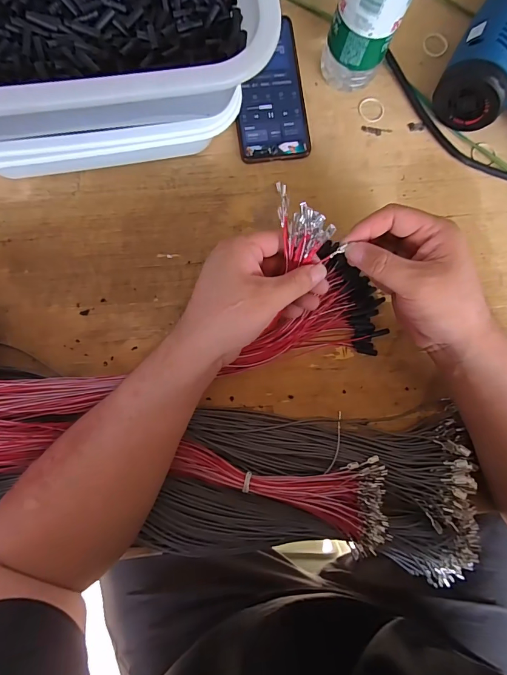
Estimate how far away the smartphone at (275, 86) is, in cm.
41.2
